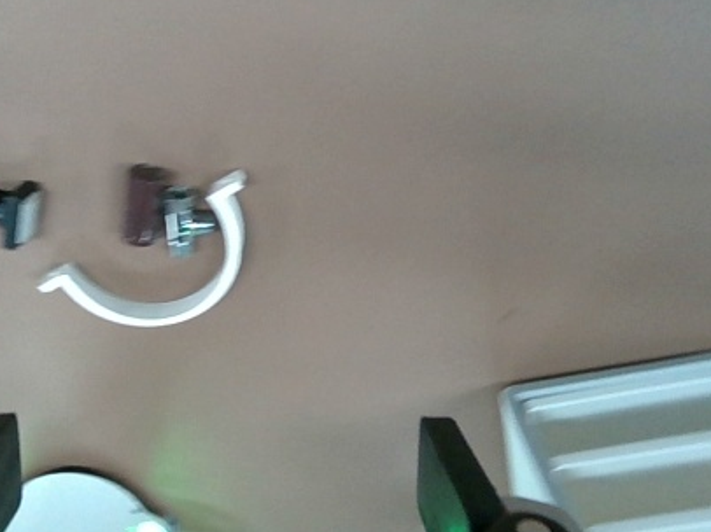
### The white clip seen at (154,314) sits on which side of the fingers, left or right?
Left

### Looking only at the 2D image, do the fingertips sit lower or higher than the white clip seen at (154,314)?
Lower

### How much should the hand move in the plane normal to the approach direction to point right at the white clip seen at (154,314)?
Left: 8.3 centimeters, then down: 7.7 centimeters

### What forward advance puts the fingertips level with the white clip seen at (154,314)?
42.5 centimeters

